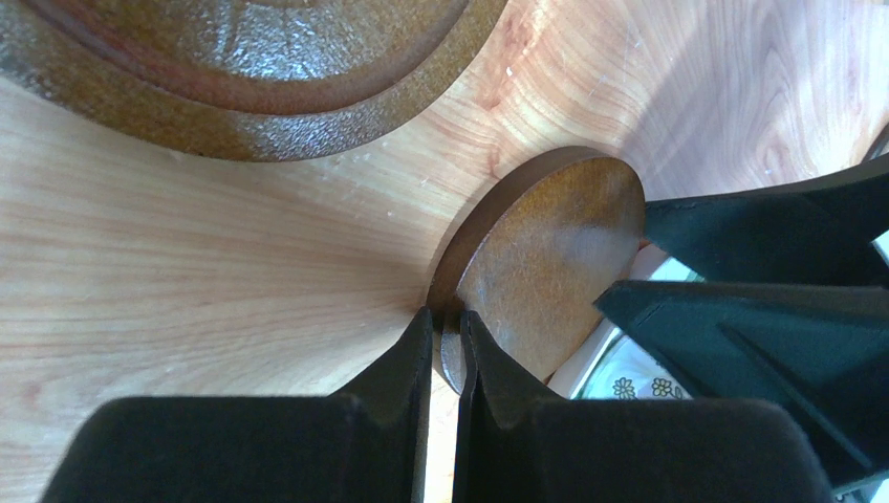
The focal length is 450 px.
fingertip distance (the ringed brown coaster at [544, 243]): 4cm
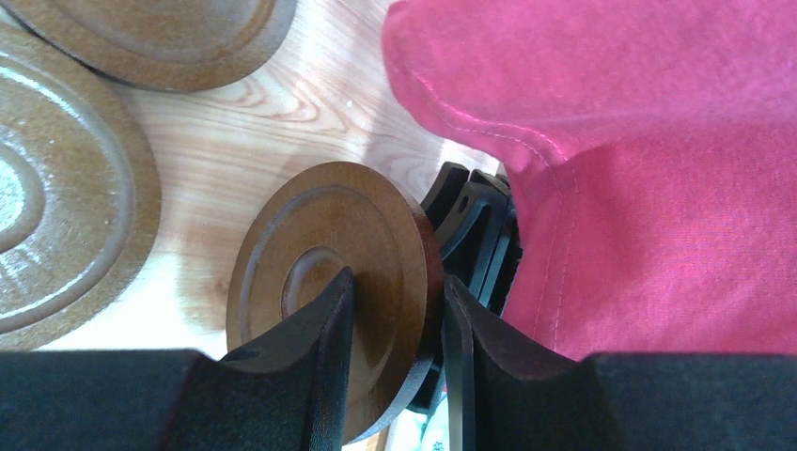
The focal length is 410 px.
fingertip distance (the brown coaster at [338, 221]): 3cm
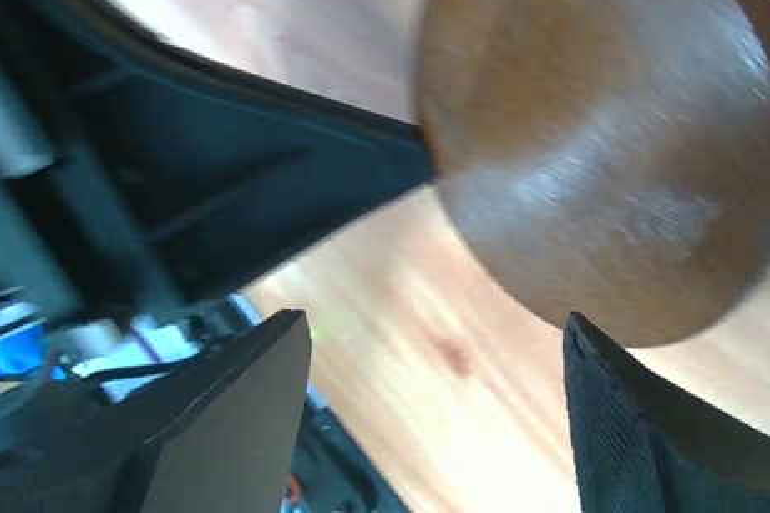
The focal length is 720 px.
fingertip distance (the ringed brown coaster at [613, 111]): 6cm
